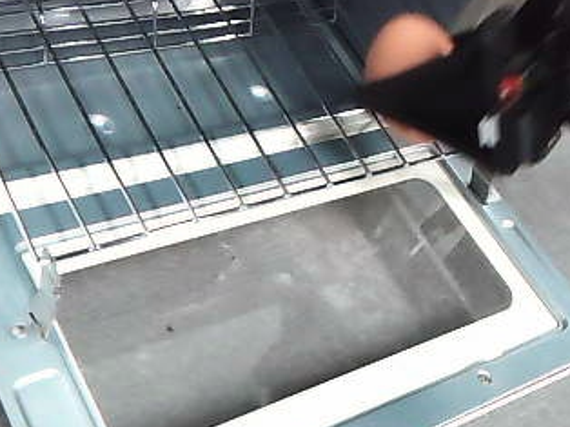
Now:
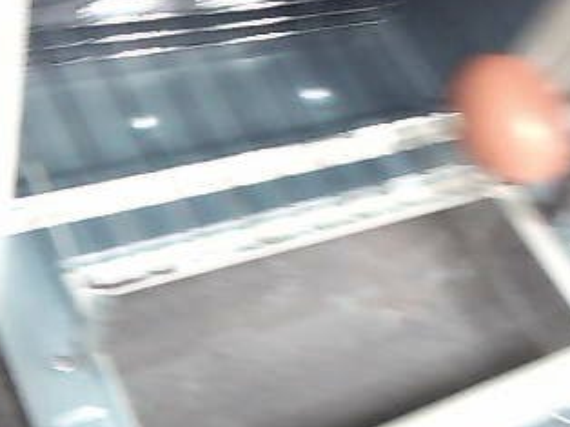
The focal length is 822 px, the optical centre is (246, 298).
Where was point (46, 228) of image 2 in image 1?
[4, 214]
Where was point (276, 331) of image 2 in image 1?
[222, 306]
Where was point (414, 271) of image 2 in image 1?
[352, 249]
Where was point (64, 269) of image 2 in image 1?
[22, 250]
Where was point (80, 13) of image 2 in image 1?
[35, 22]
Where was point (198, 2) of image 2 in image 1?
[146, 9]
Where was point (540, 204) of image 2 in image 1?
[468, 185]
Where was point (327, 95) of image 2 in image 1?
[270, 91]
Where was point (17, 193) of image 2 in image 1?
out of view
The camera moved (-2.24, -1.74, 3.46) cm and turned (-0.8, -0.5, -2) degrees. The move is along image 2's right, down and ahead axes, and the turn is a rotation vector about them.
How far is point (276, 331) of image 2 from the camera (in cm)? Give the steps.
Same point in image 1: (222, 306)
Lens distortion: small
Without the rotation = (222, 306) rotated by (0.8, 0.5, 2) degrees = (229, 294)
Disparity in x = 229 − 276 = -47 px
Pixels from centre = 229 − 246 = -17 px
Depth = (focal length × move right − pixels from centre × move ahead) / disparity = (822 × (-2.24) − (-17) × 3.46) / (-47) = (-1841.28 − (-58.82)) / (-47) = -1782.46 / (-47) = 37.9 cm
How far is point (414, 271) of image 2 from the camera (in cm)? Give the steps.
Same point in image 1: (352, 249)
Lens distortion: small
Without the rotation = (352, 249) rotated by (0.8, 0.5, 2) degrees = (361, 241)
Disparity in x = 361 − 414 = -53 px
Pixels from centre = 361 − 246 = 115 px
Depth = (focal length × move right − pixels from centre × move ahead) / disparity = (822 × (-2.24) − 115 × 3.46) / (-53) = (-1841.28 − 397.9) / (-53) = -2239.18 / (-53) = 42.2 cm
